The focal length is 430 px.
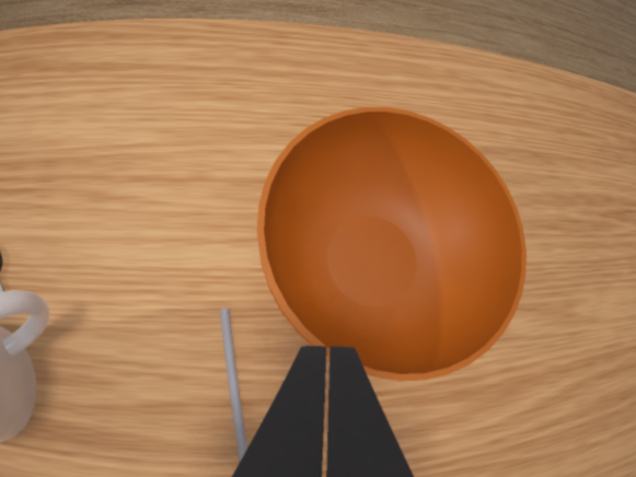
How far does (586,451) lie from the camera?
23.4cm

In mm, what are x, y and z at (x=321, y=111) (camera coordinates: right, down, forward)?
(2, -83, 275)

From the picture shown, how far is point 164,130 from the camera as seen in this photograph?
250mm

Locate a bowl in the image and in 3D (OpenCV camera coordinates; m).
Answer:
[392, 242], at (0.043, 0.002, 0.250)

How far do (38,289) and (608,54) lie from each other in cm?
259.0

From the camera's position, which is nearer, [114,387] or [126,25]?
[114,387]

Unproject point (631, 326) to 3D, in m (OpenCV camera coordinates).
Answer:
(0.242, 0.069, 0.272)

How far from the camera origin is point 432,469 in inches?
8.47

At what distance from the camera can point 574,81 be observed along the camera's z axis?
34.6 cm

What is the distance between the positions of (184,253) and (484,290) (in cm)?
16.4

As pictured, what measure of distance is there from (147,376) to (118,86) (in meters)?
0.184

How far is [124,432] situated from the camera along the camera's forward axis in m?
0.193

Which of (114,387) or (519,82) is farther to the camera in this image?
(519,82)

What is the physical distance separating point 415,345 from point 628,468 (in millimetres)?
217

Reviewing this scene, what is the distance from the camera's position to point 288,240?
22.5 centimetres

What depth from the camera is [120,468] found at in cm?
18.6

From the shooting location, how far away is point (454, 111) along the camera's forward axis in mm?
299
